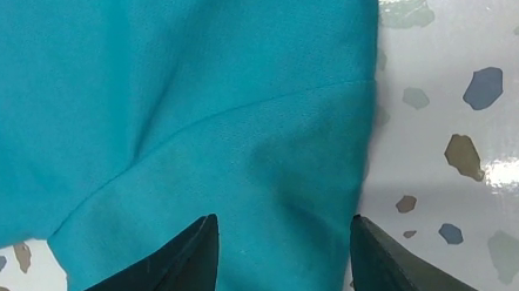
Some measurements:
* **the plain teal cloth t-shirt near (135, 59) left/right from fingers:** left 6.2 cm
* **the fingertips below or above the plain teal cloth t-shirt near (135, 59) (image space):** below
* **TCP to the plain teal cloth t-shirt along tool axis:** 7.6 cm
